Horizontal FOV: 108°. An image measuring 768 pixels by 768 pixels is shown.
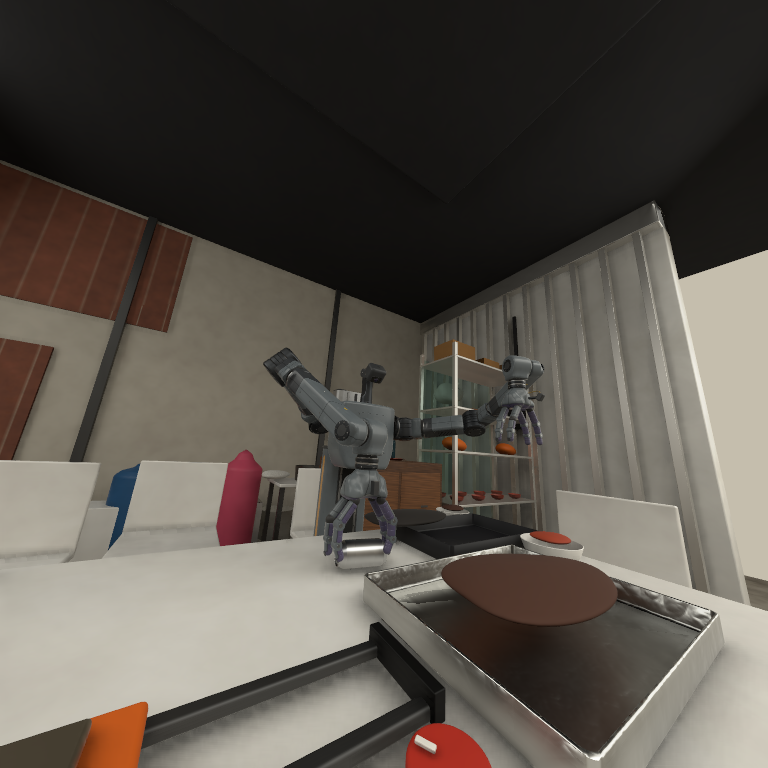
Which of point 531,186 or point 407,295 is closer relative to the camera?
point 531,186

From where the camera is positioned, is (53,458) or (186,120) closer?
(186,120)

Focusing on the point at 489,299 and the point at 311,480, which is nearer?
the point at 311,480

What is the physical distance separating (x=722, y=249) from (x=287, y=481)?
5489 millimetres

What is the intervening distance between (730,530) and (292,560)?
3187 millimetres

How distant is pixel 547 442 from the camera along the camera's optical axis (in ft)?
10.50

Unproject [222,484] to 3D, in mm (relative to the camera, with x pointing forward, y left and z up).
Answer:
(1924, 1122, -698)

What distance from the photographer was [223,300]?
141.59 inches

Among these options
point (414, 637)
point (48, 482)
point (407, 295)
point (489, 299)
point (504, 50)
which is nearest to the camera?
point (414, 637)

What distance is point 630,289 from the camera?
110.46 inches

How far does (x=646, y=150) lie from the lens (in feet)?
7.46

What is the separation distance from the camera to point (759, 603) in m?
2.29

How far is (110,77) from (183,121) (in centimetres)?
44.2

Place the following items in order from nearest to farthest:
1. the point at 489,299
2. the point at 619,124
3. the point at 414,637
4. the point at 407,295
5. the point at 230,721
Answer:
the point at 230,721
the point at 414,637
the point at 619,124
the point at 489,299
the point at 407,295

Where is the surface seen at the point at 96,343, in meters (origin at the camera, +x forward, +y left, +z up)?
(2.864, 2.973, 0.419)

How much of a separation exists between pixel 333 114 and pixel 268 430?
3.27 metres

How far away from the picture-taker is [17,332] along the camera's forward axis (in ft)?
8.47

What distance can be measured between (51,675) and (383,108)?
296.3 centimetres

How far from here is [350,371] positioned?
14.601ft

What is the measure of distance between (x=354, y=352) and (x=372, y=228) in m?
1.88

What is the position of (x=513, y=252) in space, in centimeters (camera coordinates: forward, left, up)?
(347.7, -162.6, 165.1)

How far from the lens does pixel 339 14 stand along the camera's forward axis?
1.62m

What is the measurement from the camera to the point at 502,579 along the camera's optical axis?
0.44 meters
